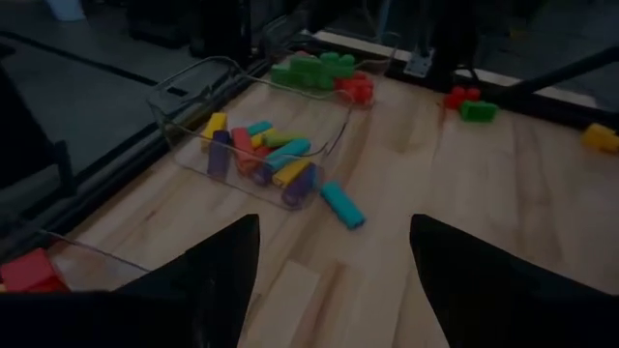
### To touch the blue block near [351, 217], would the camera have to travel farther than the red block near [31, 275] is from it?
Yes

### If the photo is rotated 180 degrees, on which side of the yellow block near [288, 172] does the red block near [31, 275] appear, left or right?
Right

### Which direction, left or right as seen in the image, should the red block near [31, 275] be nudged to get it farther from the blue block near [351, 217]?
Left

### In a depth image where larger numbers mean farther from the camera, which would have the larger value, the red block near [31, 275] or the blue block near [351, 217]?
The blue block

